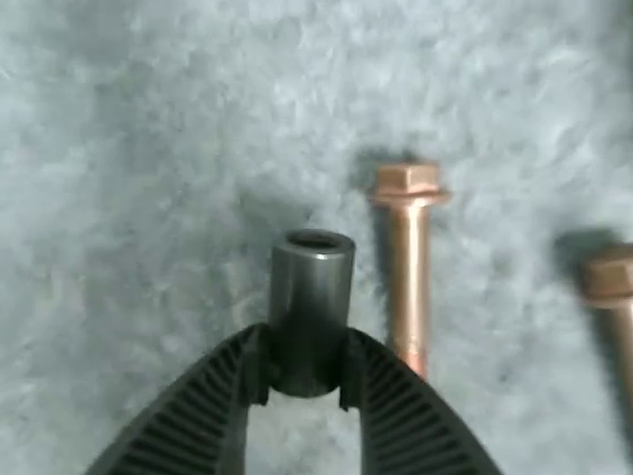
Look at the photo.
Range to the bolt at x=407, y=258?
124 mm
Range to the sleeve at x=312, y=280?
113 mm
Range to point x=18, y=132?
162 mm
